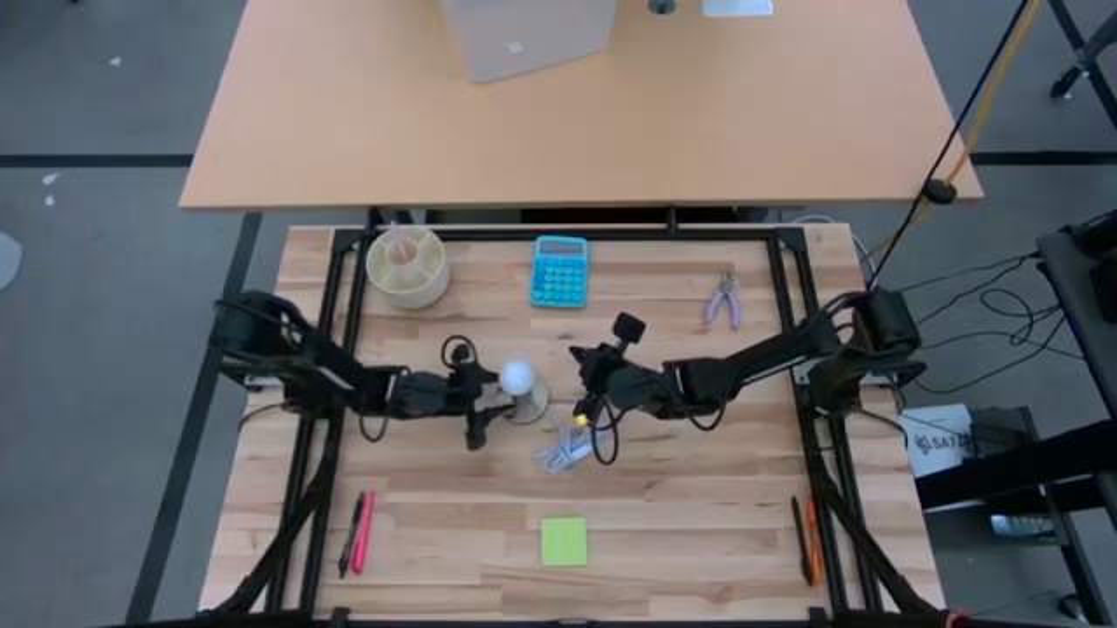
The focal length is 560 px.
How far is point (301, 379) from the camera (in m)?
0.855
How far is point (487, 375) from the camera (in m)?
0.992
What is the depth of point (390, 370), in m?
0.899
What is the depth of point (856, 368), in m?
0.785
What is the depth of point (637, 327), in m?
0.881
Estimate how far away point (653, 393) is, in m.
0.750
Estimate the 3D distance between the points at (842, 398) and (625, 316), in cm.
37.1
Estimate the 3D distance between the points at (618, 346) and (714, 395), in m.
0.183
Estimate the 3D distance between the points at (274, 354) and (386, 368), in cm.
18.3
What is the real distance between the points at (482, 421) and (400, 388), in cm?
17.0
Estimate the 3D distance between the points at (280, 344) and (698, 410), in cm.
58.8
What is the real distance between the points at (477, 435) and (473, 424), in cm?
1.9
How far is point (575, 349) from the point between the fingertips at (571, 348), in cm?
1.6
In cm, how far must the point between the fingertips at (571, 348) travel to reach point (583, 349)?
3.4
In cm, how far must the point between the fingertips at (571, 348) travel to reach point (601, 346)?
7.8
